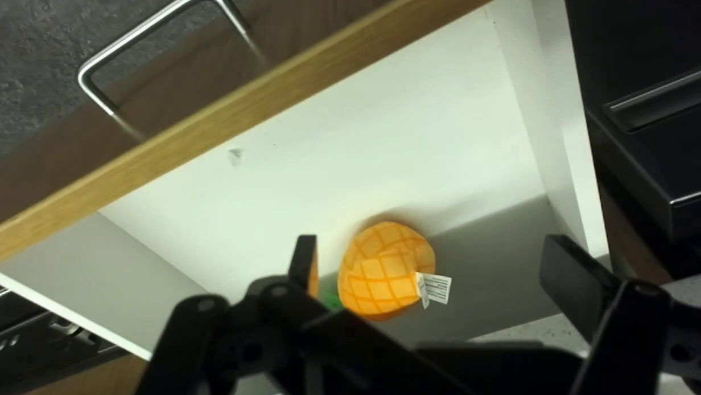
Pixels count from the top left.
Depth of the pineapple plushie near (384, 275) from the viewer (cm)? 36 centimeters
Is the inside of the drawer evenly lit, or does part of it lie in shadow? Part of the drawer's inside lies in shadow.
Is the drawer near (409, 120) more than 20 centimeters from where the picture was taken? Yep
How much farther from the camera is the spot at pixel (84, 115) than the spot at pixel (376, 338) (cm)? 20 centimeters
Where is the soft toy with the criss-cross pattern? The soft toy is inside the open drawer.
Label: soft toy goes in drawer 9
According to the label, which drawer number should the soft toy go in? The soft toy should go in drawer 9.
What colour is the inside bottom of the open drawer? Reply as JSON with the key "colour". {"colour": "white"}
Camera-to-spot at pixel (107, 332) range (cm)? 34 centimeters
